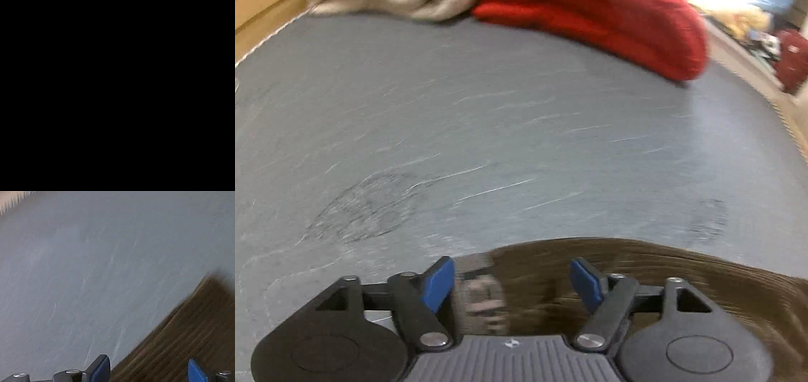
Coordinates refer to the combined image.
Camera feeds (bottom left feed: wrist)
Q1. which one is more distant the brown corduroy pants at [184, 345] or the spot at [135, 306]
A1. The spot at [135, 306]

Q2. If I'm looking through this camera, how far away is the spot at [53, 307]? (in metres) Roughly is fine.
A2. 0.30 m

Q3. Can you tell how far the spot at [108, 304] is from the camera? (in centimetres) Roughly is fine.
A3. 27 cm

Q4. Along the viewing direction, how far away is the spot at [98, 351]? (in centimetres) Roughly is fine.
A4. 23 cm

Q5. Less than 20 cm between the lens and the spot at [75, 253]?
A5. Nope

